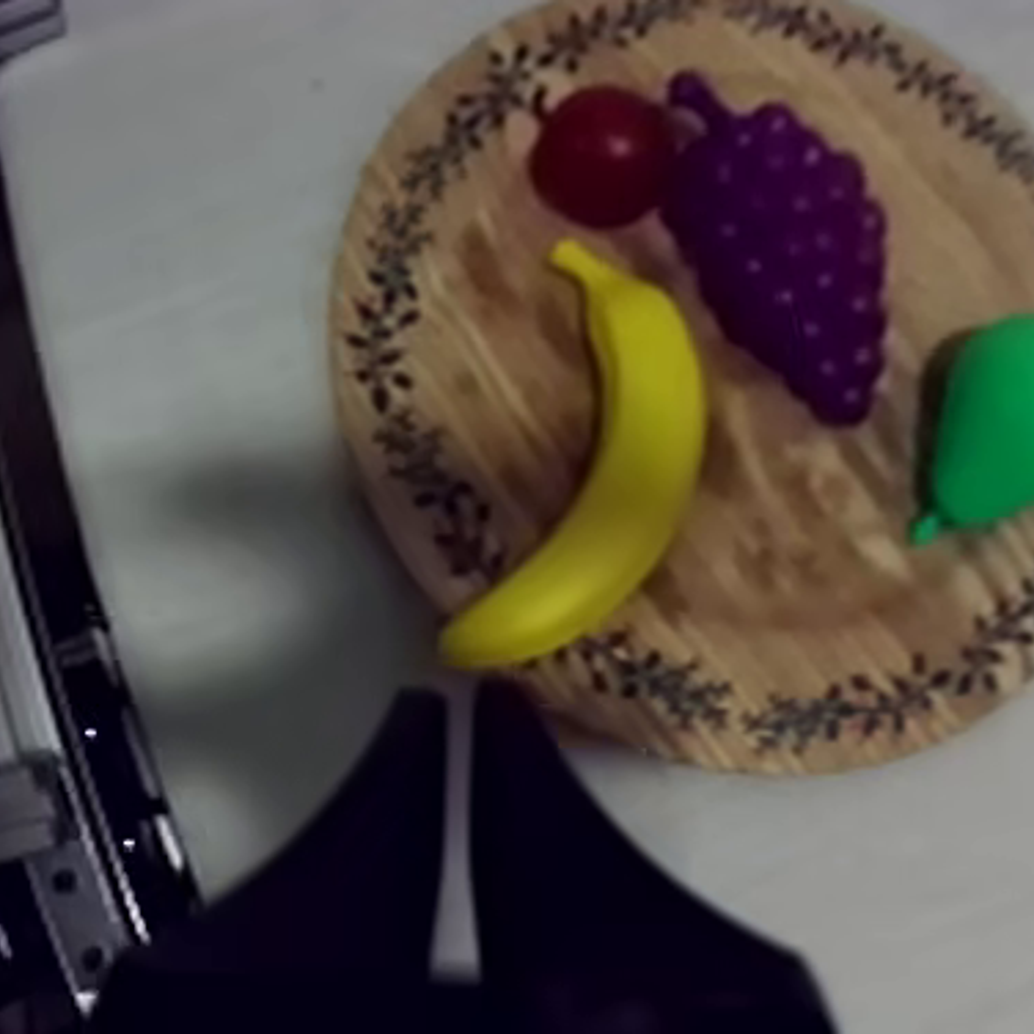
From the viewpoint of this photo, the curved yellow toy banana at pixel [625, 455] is 31.4cm away.
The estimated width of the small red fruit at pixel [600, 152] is 4.5cm.
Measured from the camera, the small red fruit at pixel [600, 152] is 33.3cm away.
